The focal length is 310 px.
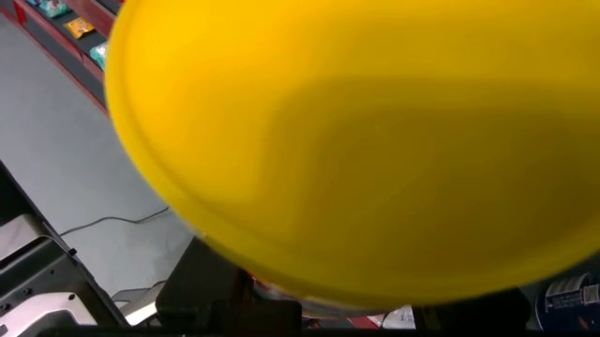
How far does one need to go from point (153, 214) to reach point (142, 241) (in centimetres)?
11.1

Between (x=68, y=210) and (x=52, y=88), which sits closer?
(x=68, y=210)

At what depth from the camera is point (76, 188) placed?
1342mm

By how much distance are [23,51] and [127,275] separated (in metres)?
1.443

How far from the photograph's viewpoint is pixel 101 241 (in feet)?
4.083

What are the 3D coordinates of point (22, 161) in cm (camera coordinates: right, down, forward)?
(-126.5, -4.3, 140.3)

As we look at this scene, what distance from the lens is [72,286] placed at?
0.411 meters

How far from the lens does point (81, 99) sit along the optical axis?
5.052 feet

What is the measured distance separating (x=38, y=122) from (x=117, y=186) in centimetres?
58.2

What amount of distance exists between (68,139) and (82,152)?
0.105 metres

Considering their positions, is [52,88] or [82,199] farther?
[52,88]

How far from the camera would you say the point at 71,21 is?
108.8 cm

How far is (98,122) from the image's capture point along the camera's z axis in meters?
1.480

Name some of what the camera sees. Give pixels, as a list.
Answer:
- yellow lid (376, 140)

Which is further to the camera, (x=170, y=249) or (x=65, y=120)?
(x=65, y=120)

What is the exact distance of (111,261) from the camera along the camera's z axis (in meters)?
1.210

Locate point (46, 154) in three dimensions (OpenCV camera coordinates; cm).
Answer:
(-116.5, -7.3, 141.4)

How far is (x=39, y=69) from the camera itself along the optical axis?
1631 mm
